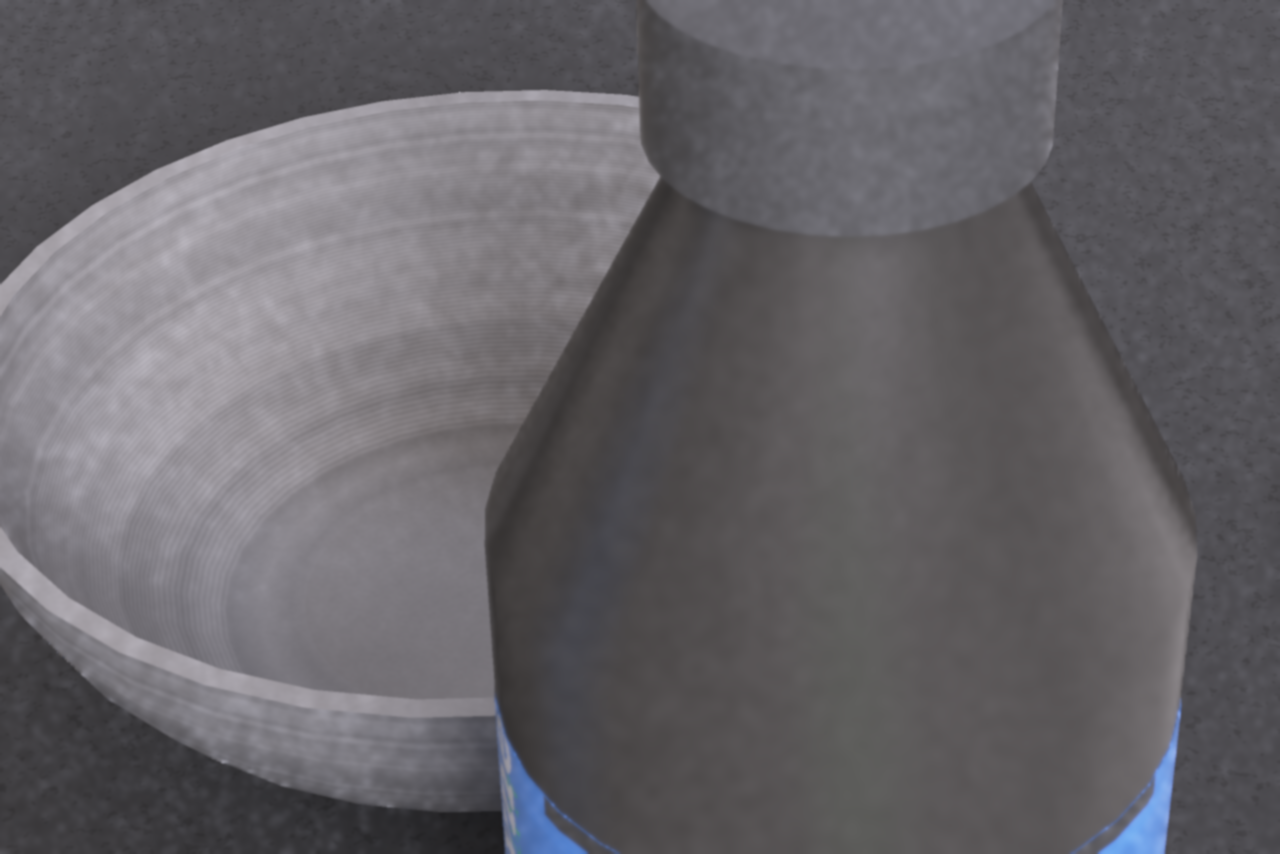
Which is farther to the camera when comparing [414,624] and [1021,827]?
[414,624]

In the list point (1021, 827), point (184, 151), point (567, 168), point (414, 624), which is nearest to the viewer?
point (1021, 827)

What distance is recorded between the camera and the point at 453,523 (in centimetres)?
40.3

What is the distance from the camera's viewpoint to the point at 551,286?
0.427 metres

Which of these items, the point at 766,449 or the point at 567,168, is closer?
the point at 766,449

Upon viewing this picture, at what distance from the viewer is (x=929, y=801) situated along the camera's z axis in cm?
21.0

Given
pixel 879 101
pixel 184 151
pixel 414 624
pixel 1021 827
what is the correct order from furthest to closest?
pixel 184 151 → pixel 414 624 → pixel 1021 827 → pixel 879 101

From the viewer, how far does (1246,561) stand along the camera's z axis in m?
0.399

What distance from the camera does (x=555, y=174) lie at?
1.397 ft

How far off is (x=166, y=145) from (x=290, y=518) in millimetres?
118

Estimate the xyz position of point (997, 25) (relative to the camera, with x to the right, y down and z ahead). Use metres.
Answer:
(0.024, -0.027, 0.193)

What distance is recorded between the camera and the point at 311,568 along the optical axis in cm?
39.6

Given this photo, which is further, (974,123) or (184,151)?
(184,151)

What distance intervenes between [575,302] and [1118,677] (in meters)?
0.221

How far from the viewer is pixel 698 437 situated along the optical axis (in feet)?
0.675

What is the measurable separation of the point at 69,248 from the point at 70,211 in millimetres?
90

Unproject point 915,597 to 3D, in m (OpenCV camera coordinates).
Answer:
(0.020, 0.012, 0.205)

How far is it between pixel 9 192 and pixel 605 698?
11.82 inches

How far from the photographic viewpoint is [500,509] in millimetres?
226

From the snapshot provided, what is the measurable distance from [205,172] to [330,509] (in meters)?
0.052

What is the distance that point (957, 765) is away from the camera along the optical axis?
0.208 metres

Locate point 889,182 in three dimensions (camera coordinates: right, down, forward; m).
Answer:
(0.017, -0.017, 0.194)

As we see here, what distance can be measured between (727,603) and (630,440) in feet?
0.046
